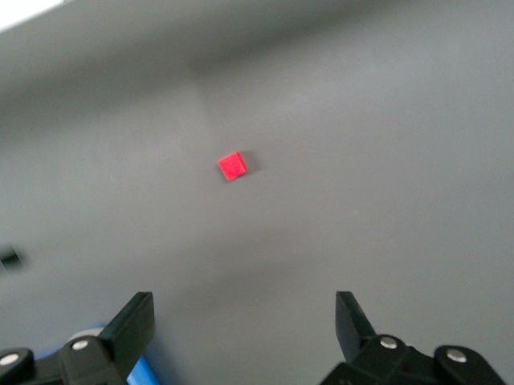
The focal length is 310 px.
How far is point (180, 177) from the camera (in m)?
0.569
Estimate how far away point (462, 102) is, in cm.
51.3
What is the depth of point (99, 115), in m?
0.558
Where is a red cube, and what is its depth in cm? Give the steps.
Position in the image: (233, 166)
Endpoints: (228, 156), (238, 177)
Apparent size = √((238 − 228)² + (177 − 156)²) = 23 px
True size ≈ 4.1 cm
Depth = focal length × true size / apparent size = 310 × 4.1 / 23 = 55.3 cm
